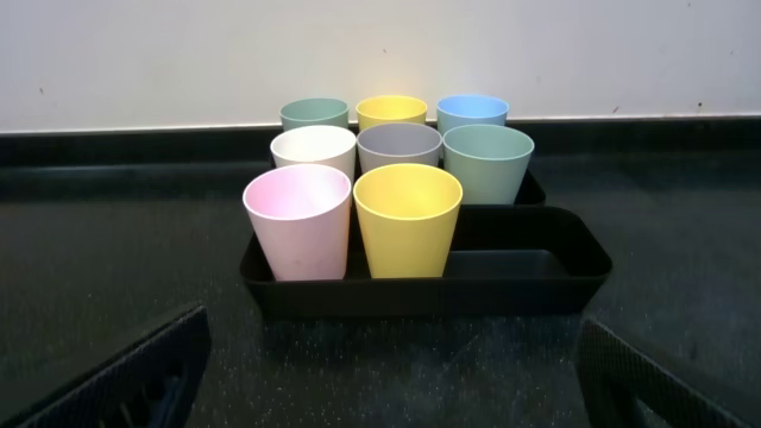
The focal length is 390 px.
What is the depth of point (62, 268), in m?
0.371
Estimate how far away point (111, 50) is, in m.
0.521
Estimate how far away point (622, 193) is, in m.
0.456
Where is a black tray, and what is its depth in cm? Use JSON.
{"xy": [529, 265], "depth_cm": 34.9}
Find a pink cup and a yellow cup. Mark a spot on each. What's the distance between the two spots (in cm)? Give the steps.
Pink cup: pixel (297, 197), depth: about 33.0 cm
Yellow cup: pixel (408, 194), depth: about 33.8 cm
Gap across the image: about 9.5 cm
Depth gap = 33.8 - 33.0 = 0.8 cm
Straight-line distance = sqrt(gap across the image^2 + depth gap^2) = sqrt(9.5^2 + 0.8^2) = 9.5 cm
